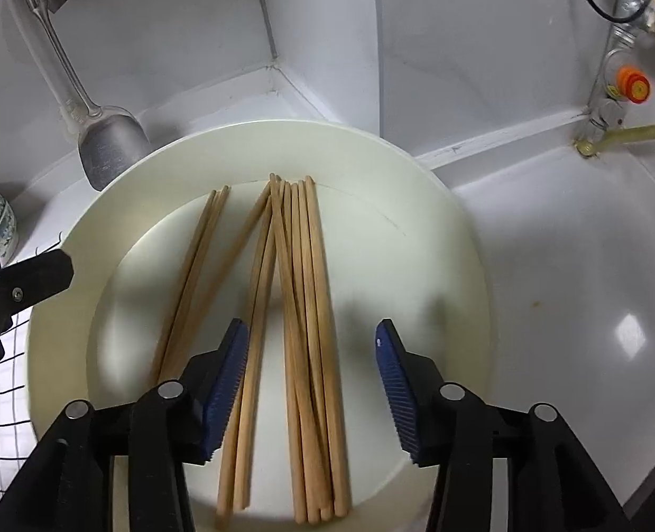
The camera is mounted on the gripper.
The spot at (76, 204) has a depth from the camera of 34cm.
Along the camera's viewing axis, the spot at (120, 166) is 30cm out.
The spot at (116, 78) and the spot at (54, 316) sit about 30cm from each other.
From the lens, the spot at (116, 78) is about 29cm away.
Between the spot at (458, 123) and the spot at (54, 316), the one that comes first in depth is the spot at (54, 316).
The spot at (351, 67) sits 20cm from the camera.
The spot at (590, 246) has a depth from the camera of 23cm.
